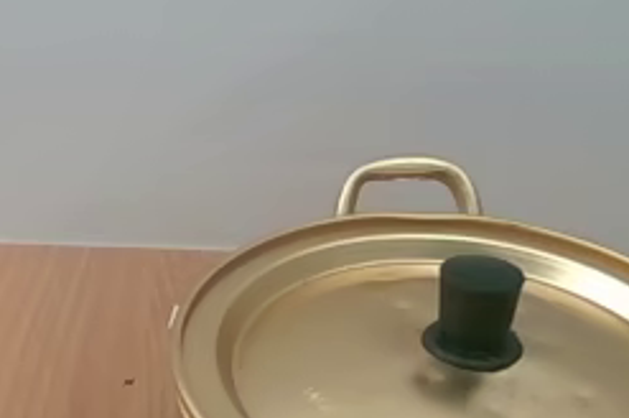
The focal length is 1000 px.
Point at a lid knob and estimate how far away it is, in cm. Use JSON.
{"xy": [472, 335], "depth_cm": 27.2}
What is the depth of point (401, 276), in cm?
33.3
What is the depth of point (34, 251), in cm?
49.7
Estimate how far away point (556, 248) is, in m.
0.342
